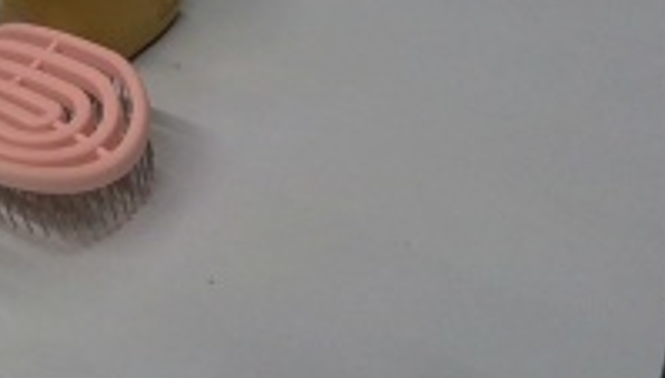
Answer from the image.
Let me know the depth of the surface at (255, 286).
Along the camera's viewing axis, the surface at (255, 286) is 21.5 cm out.
Say the depth of the surface at (222, 209).
The image puts the surface at (222, 209) at a depth of 24.1 cm.
Can you tell how far the surface at (235, 299) is from the camera?
The distance between the camera and the surface at (235, 299) comes out to 21.2 cm.
For the surface at (165, 31) and the surface at (546, 265), which is farther from the camera?
Comparing how far the surface at (165, 31) and the surface at (546, 265) are from the camera, the farther is the surface at (165, 31).
If you stretched a string from the surface at (165, 31) straight to the surface at (235, 299), how long would it be?
The surface at (165, 31) and the surface at (235, 299) are 16.7 cm apart.
For the log: distance between the surface at (546, 265) and the surface at (118, 252)?
The straight-line distance between the surface at (546, 265) and the surface at (118, 252) is 13.0 cm.
How far is the surface at (359, 232) from where the picture was taken?
From where the picture was taken, the surface at (359, 232) is about 23.1 cm away.
